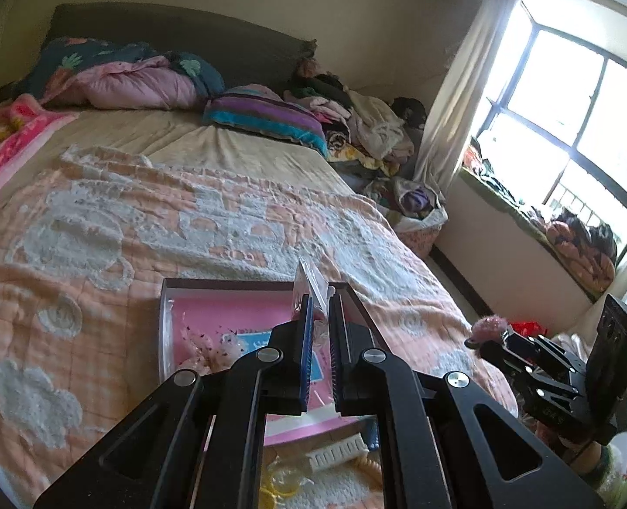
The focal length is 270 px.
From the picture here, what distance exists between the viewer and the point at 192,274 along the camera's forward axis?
15.25 inches

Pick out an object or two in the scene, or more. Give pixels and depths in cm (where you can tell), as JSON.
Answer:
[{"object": "white comb clip", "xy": [336, 452], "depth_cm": 23.3}, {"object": "clear plastic packet", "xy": [310, 282]}, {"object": "tray", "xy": [166, 310], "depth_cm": 30.9}]

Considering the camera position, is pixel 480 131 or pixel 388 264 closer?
pixel 388 264

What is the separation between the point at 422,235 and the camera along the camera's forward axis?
60.42 inches

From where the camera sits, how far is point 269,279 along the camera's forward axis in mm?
448

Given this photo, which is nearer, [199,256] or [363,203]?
[199,256]

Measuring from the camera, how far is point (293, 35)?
62.05 inches

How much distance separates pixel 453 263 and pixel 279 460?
1.844 m

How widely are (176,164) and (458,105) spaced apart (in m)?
1.813

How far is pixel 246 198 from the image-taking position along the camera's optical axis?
0.630 m

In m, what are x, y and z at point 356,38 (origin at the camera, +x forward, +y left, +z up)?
(1.694, -0.354, 1.801)

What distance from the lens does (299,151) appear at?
1.110 m

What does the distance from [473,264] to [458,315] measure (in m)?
1.296

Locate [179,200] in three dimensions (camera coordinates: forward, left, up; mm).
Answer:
(505, 281, 109)

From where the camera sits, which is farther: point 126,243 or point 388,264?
point 388,264

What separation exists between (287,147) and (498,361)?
111.1 centimetres

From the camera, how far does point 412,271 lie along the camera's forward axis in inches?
25.73

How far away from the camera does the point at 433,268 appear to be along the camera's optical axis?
1774 millimetres
